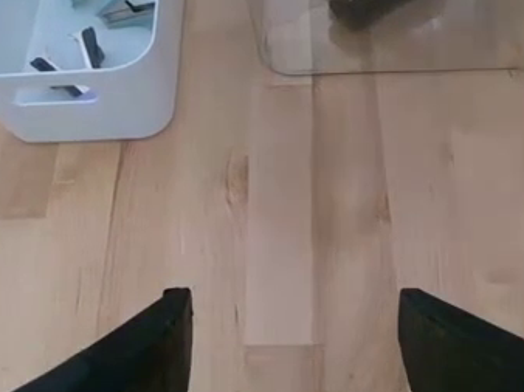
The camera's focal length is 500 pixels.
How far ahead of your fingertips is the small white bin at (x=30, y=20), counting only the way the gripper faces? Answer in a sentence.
The fingertips would draw level with the small white bin after a forward move of 33.3 cm.
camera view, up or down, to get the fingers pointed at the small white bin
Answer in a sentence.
In the wrist camera frame, the gripper points at the small white bin by going up.
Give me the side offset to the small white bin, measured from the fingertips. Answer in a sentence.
The side-to-side move that centers the gripper on the small white bin is 19.0 cm to the left.
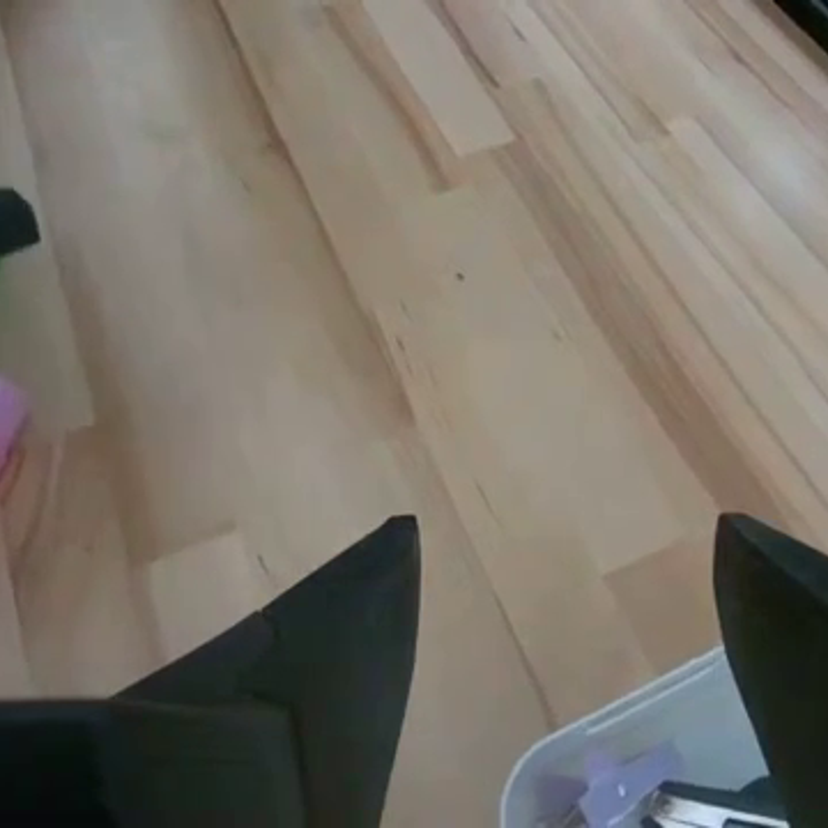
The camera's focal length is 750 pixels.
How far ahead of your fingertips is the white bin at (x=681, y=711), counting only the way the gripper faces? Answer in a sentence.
The fingertips would draw level with the white bin after a forward move of 10.6 cm.
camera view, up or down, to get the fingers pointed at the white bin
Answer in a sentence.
In the wrist camera frame, the gripper points at the white bin by going down.
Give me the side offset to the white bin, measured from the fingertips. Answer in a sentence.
The side-to-side move that centers the gripper on the white bin is 4.9 cm to the right.
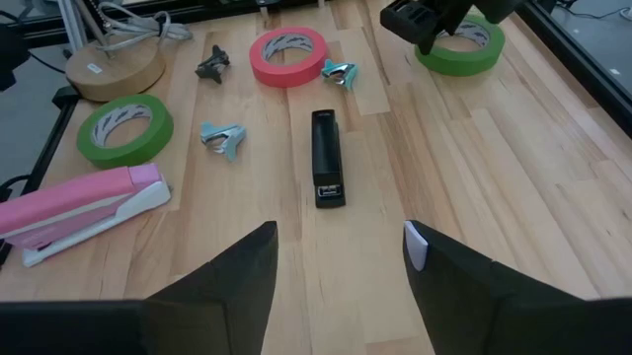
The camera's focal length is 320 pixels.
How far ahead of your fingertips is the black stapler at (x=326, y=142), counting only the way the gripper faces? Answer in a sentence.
The fingertips would draw level with the black stapler at (x=326, y=142) after a forward move of 24.8 cm.
